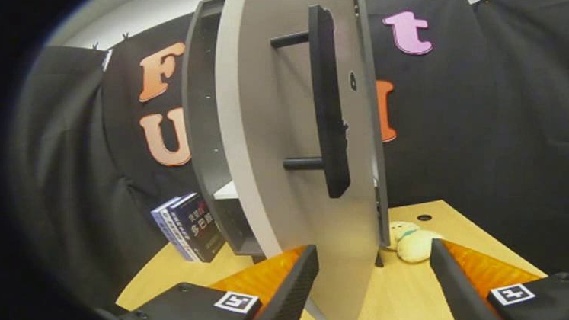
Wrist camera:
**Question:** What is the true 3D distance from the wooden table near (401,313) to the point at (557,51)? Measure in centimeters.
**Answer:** I get 124.1 cm.

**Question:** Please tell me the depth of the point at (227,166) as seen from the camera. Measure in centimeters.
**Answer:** The point at (227,166) sits about 68.3 cm away.

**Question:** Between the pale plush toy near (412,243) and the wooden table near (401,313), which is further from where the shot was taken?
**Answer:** Looks like the pale plush toy.

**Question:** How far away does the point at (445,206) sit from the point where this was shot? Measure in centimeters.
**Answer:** Its depth is about 91.2 cm.

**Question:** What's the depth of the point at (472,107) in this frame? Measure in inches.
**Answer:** That's 34.1 in.

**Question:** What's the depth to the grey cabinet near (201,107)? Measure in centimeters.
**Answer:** Around 56.8 cm.

